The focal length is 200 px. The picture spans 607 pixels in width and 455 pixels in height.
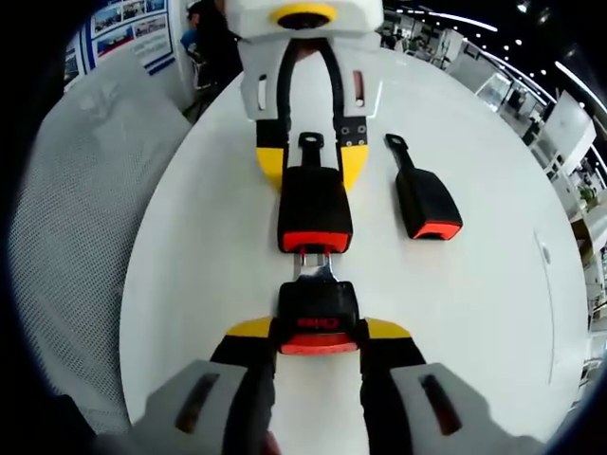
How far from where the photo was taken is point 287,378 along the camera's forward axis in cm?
10.7

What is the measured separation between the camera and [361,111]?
0.380 feet

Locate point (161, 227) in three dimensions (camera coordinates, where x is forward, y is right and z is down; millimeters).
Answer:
(155, -144, -3)

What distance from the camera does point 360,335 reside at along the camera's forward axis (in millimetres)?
95

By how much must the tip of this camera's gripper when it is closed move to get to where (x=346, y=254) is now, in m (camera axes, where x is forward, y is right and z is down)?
(0.028, 0.024, -0.044)

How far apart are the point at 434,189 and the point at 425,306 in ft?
0.344

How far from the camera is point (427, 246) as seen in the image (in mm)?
160

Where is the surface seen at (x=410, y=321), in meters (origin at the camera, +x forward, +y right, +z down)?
(0.129, 0.076, 0.069)

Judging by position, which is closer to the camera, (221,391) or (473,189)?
(221,391)

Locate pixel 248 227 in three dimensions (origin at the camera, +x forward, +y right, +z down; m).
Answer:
(0.160, -0.052, -0.003)

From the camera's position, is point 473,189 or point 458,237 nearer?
point 458,237

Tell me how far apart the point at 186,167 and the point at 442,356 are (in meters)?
0.319

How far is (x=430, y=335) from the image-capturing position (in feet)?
0.402

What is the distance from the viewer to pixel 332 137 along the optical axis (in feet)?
0.736

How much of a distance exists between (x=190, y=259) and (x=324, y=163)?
6.23 inches

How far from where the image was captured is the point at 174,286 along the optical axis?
0.131m

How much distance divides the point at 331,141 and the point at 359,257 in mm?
144

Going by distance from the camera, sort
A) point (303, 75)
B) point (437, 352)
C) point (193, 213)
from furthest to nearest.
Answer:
point (303, 75), point (193, 213), point (437, 352)

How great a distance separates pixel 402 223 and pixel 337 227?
79 millimetres

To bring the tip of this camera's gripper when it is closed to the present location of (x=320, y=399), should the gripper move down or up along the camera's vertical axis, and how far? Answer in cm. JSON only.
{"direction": "down", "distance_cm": 5.2}

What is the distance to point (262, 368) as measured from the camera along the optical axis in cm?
6.1

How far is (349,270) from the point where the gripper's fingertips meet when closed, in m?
0.046

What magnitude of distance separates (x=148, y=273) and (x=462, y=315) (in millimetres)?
282

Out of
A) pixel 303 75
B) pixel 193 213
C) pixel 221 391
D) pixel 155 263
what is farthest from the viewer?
pixel 303 75

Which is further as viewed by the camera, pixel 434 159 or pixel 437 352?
pixel 434 159

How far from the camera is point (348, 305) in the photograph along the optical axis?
115mm

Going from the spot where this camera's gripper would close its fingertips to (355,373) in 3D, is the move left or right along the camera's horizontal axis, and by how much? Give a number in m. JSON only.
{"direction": "right", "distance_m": 0.026}
